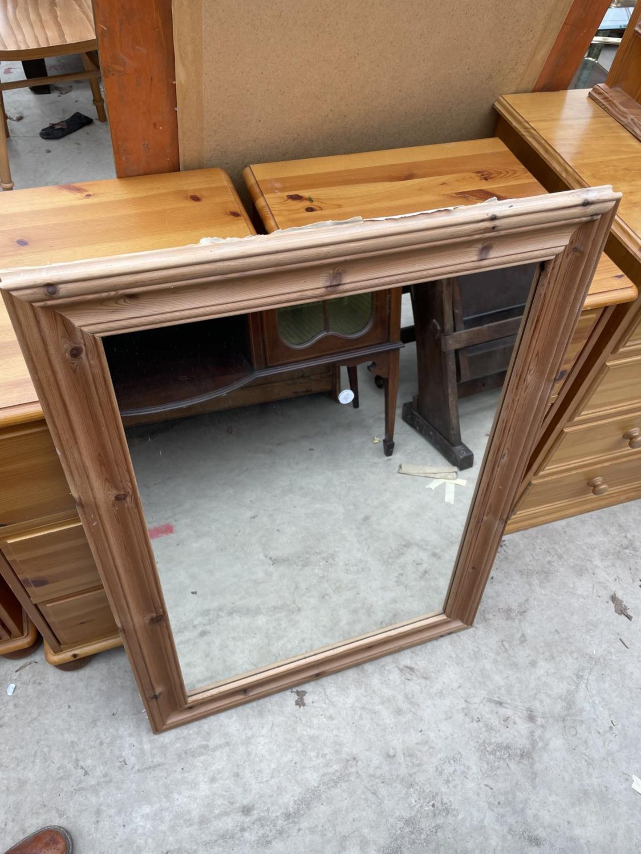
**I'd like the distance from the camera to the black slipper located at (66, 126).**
I'd say 3.38m.

